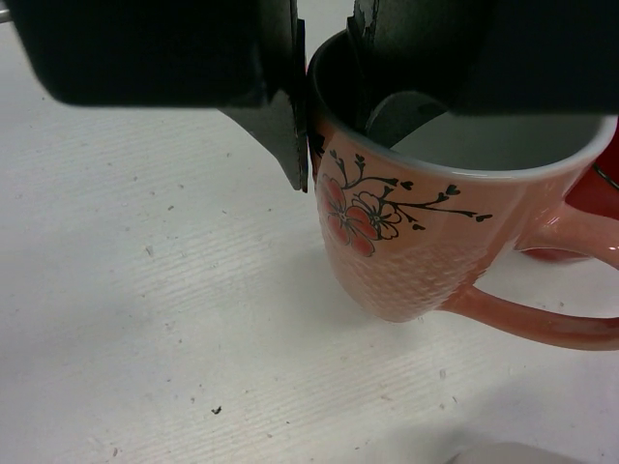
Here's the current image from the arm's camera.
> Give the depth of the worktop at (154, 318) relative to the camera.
0.210 m.
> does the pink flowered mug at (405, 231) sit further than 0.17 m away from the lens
No.
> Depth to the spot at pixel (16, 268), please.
0.217 m.
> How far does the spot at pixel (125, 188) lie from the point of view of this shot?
0.236 m.
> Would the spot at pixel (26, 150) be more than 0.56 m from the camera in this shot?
No.
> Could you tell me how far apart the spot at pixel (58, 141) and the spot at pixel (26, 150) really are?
0.020 m.
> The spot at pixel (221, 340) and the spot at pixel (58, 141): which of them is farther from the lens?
The spot at pixel (58, 141).
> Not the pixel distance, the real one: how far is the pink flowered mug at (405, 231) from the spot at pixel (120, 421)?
0.182 m.
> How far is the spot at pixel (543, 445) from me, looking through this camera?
0.196 m.
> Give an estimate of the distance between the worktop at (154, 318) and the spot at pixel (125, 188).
0.085 m.
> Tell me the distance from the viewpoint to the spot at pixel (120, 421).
0.192 m.
